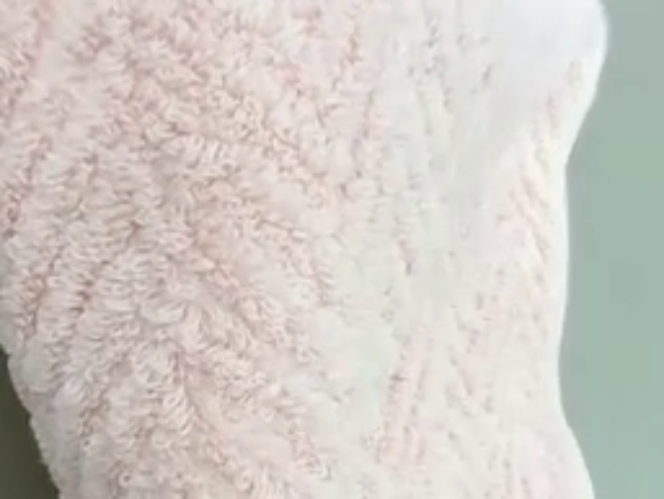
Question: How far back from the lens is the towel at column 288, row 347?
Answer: 0.12 m.

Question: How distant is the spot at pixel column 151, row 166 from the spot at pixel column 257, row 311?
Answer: 0.02 m.

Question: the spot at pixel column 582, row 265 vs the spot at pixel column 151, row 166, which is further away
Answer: The spot at pixel column 582, row 265.

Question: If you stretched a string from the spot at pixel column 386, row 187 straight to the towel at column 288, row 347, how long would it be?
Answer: 0.03 m.

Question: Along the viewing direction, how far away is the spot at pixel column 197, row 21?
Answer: 0.12 m.

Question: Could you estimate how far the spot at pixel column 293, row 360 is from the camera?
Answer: 0.12 m.

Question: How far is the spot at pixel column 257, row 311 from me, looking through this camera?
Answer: 0.12 m.

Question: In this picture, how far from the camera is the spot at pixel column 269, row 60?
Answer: 0.12 m.

